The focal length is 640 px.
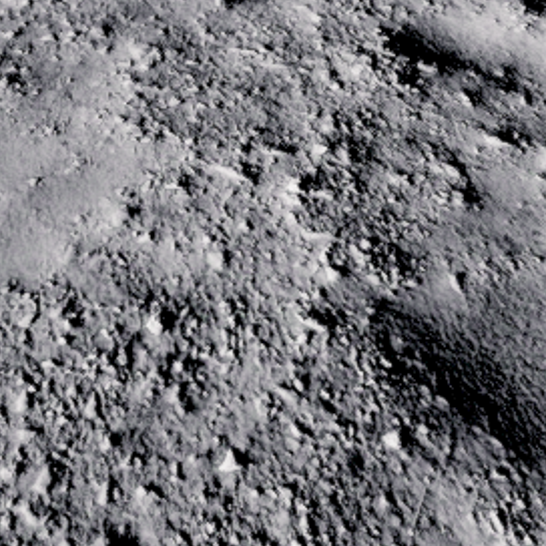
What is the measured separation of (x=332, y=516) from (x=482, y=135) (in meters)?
2.01

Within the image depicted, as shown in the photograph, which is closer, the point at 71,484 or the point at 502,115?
the point at 71,484

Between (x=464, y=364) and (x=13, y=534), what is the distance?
1.46m

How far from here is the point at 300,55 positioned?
3.68 m

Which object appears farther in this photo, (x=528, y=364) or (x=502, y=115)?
(x=502, y=115)

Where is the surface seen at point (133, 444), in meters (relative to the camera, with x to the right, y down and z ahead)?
(-0.41, 0.52, 2.17)

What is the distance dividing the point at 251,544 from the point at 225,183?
5.20ft

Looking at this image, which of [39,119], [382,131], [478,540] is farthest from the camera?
[39,119]

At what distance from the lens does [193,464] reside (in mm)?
2101

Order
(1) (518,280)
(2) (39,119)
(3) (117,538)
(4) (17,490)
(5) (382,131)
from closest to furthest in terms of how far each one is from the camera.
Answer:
1. (3) (117,538)
2. (4) (17,490)
3. (1) (518,280)
4. (5) (382,131)
5. (2) (39,119)

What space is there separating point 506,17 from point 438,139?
133 centimetres

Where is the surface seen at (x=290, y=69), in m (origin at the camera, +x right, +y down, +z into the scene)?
(0.11, -1.17, 3.60)

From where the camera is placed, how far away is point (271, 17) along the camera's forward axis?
396 cm

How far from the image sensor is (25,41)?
13.0ft

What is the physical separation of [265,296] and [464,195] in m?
1.03

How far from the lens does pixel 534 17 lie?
12.3ft

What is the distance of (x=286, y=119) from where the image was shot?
3279 millimetres

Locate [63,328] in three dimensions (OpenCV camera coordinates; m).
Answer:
(-0.73, 0.18, 2.50)

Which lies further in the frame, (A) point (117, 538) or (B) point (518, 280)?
(B) point (518, 280)

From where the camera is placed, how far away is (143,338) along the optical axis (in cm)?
244

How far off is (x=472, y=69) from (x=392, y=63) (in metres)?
0.46

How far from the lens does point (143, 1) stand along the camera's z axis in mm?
4197

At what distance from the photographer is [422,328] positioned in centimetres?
235
